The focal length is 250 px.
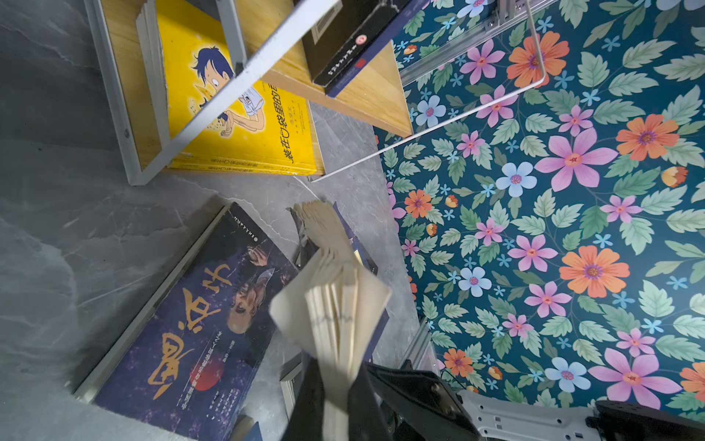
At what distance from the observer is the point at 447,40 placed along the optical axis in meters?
0.68

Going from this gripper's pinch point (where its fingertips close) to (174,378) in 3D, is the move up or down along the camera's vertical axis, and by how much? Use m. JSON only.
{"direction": "down", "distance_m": 0.081}

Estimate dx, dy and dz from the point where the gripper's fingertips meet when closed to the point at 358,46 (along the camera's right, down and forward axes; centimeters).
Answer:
(1.2, -14.6, 4.8)

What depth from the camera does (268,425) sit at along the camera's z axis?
1.038 feet

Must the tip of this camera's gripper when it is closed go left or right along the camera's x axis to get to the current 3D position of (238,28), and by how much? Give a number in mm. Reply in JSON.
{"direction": "left", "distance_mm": 49}

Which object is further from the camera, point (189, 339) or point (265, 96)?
point (265, 96)

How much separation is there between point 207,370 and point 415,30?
2.499 feet

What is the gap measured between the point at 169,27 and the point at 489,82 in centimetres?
74.4

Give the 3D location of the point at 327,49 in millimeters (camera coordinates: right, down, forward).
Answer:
(-7, -100, 152)

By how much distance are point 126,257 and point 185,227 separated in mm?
60

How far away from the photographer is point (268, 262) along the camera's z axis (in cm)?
34.5

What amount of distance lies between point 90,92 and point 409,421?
1.243 ft

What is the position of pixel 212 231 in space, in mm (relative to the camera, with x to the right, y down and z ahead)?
(-145, 9, 284)

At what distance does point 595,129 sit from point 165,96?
83.6 centimetres

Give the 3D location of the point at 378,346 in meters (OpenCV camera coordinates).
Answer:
(0.093, 0.265, 0.569)

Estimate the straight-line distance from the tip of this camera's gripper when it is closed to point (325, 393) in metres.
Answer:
0.02

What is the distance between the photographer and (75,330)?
0.20 m

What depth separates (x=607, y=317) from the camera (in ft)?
1.97

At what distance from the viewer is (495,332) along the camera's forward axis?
2.434 ft

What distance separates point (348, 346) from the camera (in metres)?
0.08

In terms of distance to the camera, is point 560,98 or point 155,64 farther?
point 560,98

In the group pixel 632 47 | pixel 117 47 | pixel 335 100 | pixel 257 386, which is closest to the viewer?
pixel 335 100

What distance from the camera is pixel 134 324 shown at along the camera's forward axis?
0.23m

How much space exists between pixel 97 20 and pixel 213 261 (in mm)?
240

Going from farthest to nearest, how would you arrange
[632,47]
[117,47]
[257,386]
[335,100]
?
[632,47]
[257,386]
[117,47]
[335,100]

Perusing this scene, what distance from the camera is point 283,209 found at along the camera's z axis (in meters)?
0.41

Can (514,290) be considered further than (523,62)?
Yes
